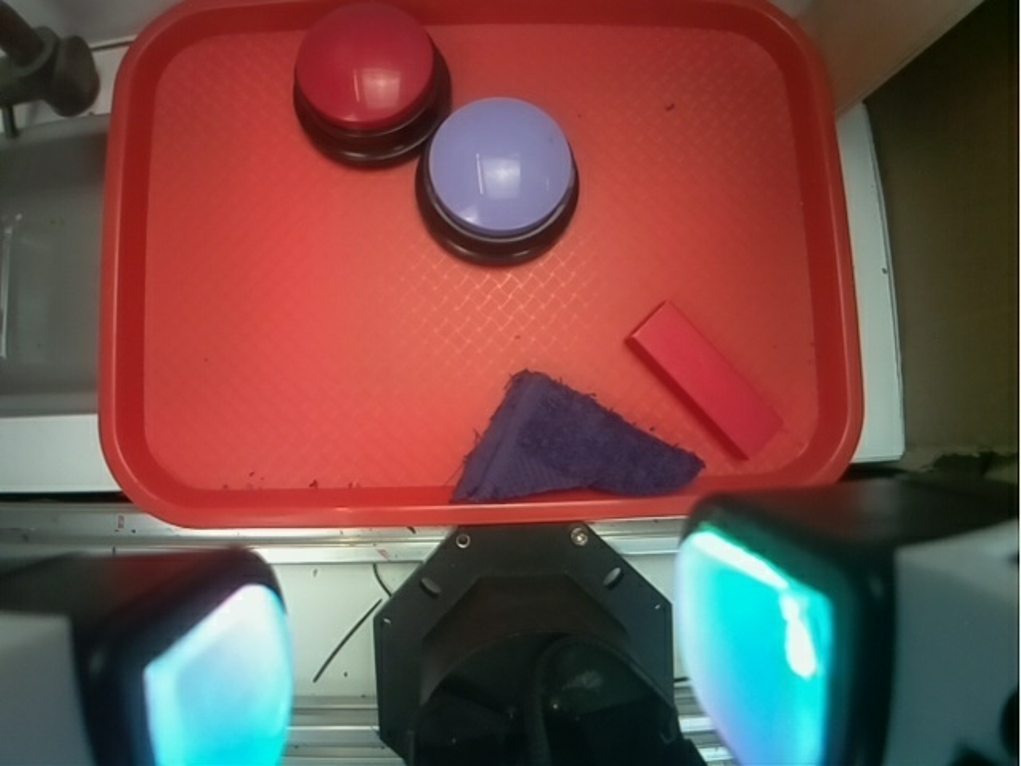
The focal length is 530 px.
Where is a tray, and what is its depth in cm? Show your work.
Position in the image: (286, 399)
Opposite edges: (104, 264), (851, 264)
Size in the image = 851 - 104 = 747 px
True size ≈ 41.4 cm
Distance = focal length × true size / size in the image = 530 × 41.4 / 747 = 29.4 cm
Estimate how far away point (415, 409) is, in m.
0.288
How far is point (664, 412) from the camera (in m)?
0.287
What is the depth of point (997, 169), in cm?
22.0
